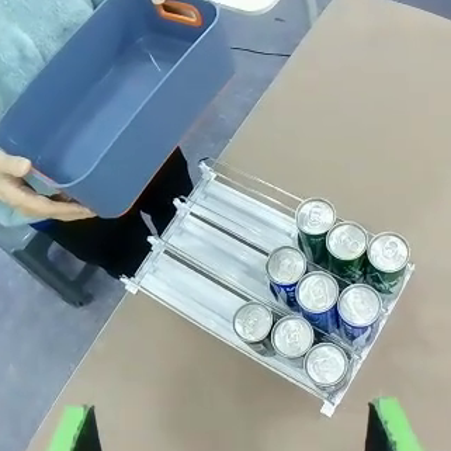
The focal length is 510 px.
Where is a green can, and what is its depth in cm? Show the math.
Pixel: (389, 249)
Edges: (369, 258), (407, 268)
Span in the image = √((407 − 369)² + (268 − 258)²) = 39 px
Actual span ≈ 4.8 cm
Distance = focal length × actual span / span in the image = 510 × 4.8 / 39 = 62.8 cm
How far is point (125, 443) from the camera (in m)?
0.722
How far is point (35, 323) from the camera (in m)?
1.858
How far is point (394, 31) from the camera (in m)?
0.881
